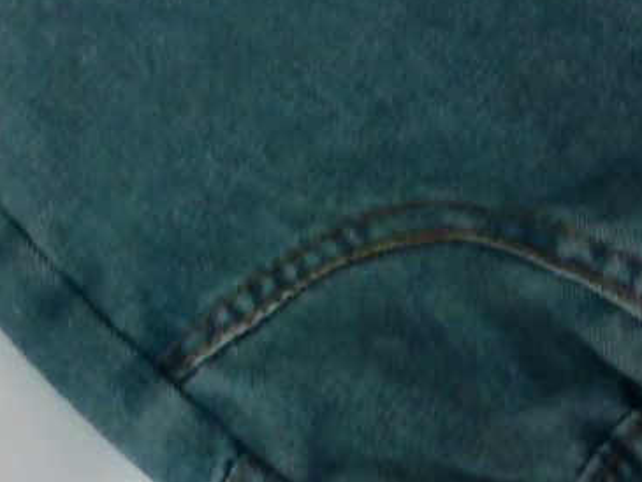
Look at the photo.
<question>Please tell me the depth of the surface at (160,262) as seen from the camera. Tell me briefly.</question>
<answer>Relative to the camera, the surface at (160,262) sits at a depth of 24.5 cm.</answer>
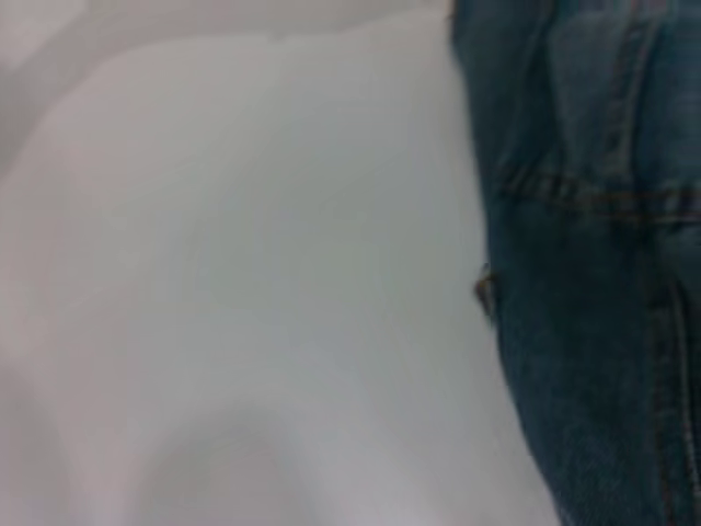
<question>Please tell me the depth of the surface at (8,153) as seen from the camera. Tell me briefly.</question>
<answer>Relative to the camera, the surface at (8,153) sits at a depth of 39.6 cm.</answer>
